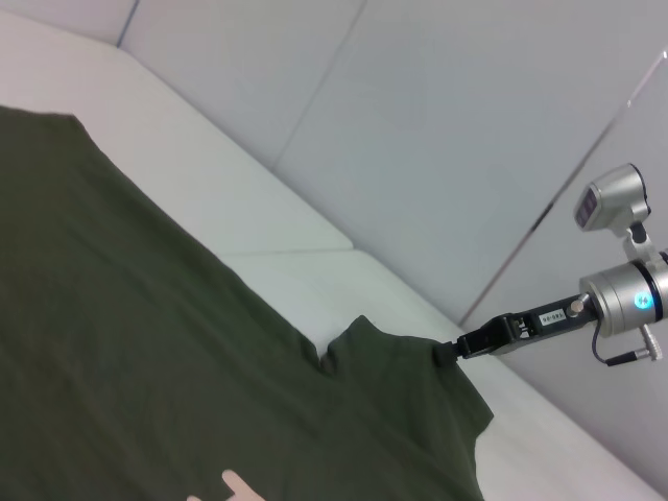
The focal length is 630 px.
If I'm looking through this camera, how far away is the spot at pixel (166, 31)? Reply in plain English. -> 1082 mm, roughly.
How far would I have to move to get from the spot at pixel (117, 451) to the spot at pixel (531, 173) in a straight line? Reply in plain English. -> About 635 mm.
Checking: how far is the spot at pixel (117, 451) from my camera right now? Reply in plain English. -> Maybe 355 mm.
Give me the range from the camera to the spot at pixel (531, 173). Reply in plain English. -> Depth: 818 mm.
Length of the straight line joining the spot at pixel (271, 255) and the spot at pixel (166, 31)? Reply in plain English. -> Best guess: 566 mm.
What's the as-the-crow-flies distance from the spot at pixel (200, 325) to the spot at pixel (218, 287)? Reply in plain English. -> Roughly 69 mm.
